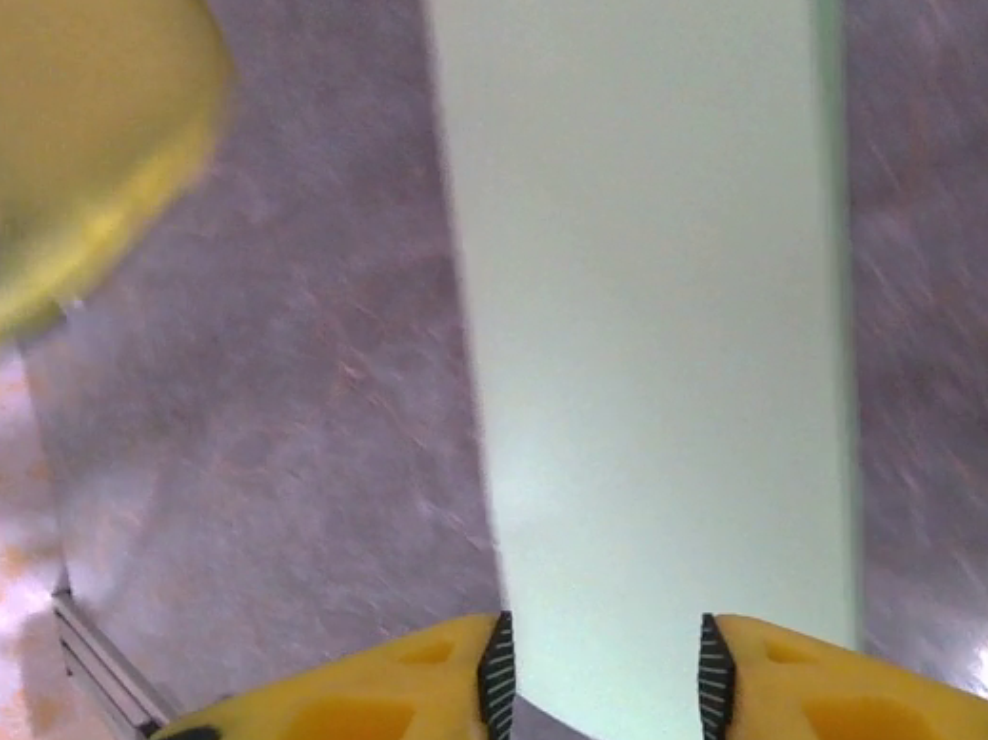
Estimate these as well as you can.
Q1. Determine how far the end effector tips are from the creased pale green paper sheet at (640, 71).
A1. Roughly 106 millimetres

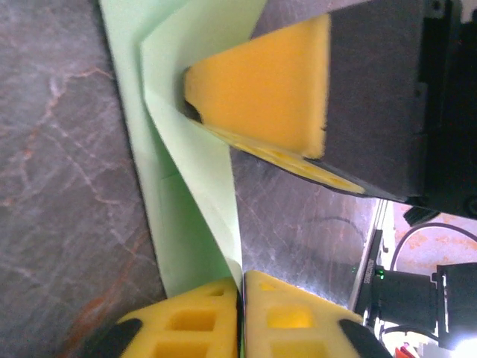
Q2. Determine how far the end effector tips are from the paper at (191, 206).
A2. Roughly 30 millimetres

